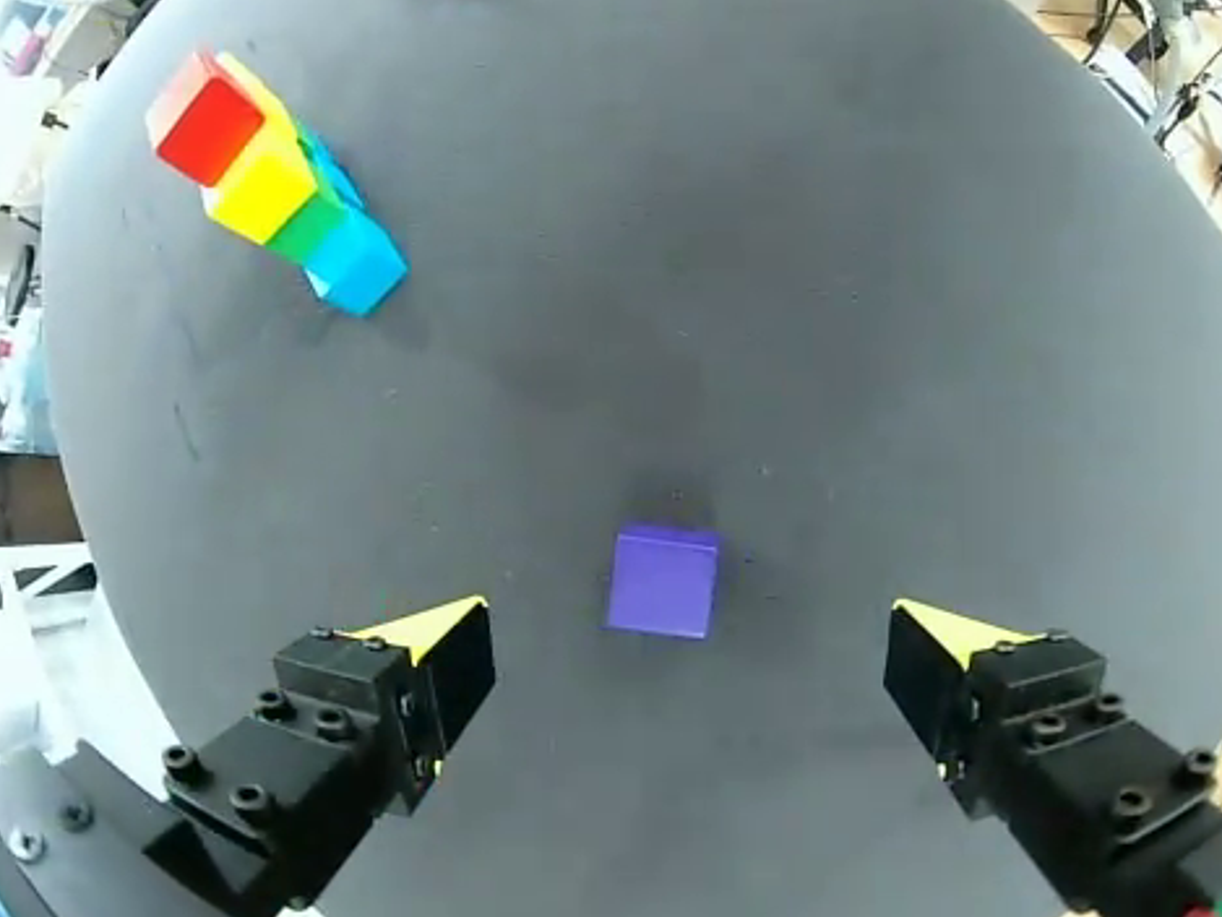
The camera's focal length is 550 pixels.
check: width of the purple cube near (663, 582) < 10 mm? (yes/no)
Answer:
no
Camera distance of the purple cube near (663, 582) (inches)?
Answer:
6.2 in, roughly.
